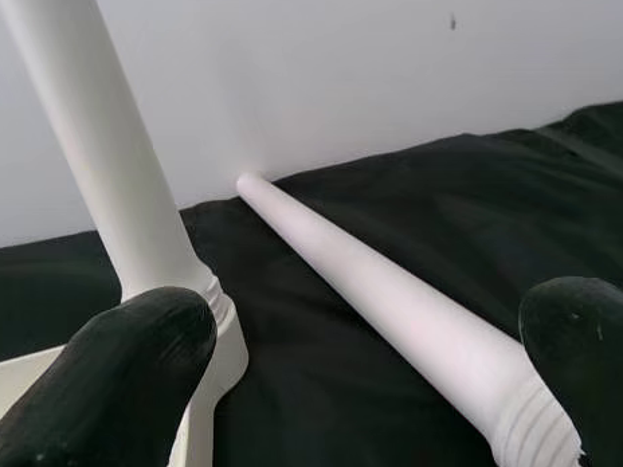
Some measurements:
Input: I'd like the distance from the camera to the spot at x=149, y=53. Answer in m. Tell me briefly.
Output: Around 0.424 meters.
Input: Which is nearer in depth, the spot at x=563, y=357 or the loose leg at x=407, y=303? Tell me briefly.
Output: The spot at x=563, y=357 is closer to the camera.
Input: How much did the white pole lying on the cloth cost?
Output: The photo doesn't show what it cost, so I can't tell.
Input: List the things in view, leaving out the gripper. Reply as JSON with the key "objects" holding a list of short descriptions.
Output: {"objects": ["white leg lying down", "white leg attached to a white frame", "dark cloth", "pale wall"]}
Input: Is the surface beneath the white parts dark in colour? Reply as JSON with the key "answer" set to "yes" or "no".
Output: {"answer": "yes"}
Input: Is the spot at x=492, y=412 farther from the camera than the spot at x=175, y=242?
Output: No
